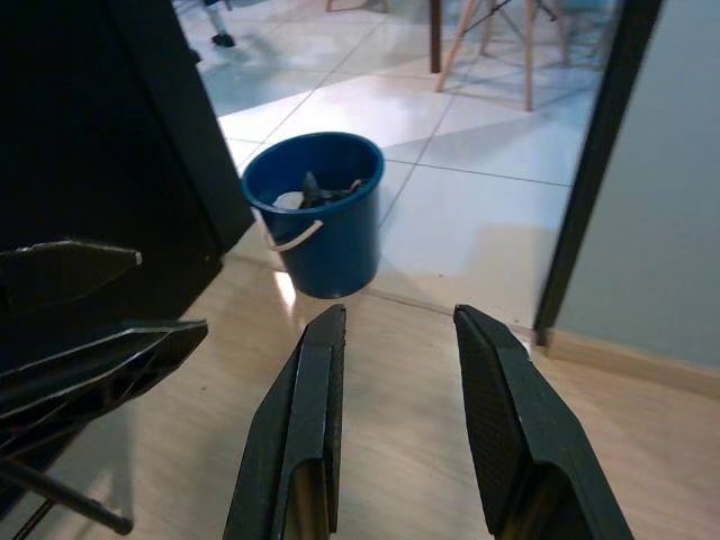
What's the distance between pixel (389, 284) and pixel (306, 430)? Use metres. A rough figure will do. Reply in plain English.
Roughly 0.98 m.
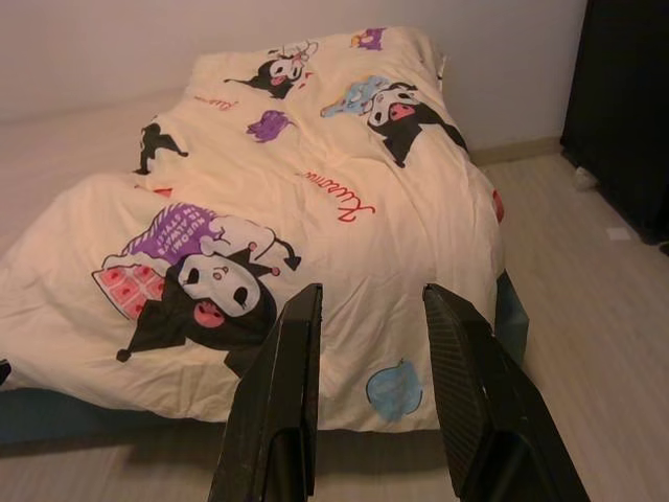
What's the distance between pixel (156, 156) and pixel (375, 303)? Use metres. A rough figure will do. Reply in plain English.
Roughly 0.49 m.
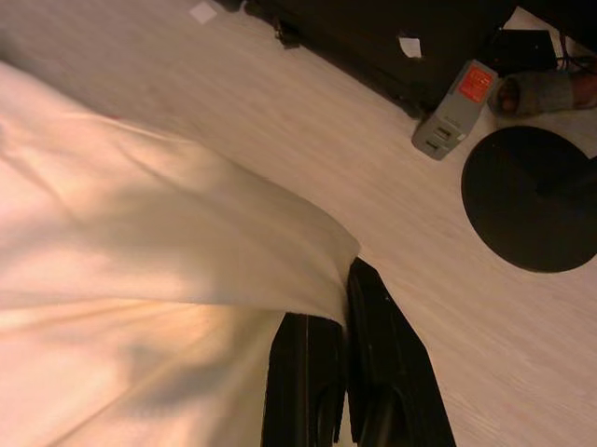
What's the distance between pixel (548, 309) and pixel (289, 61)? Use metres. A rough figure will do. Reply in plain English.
Roughly 0.75 m.
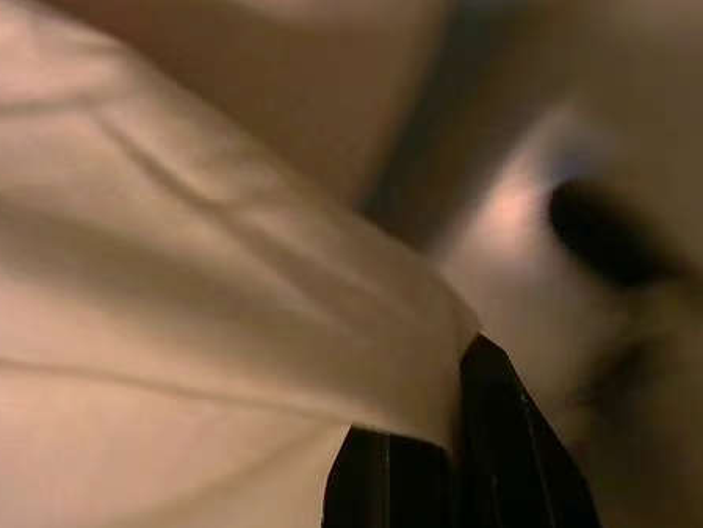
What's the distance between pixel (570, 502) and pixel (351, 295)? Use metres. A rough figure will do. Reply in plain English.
Roughly 0.03 m.
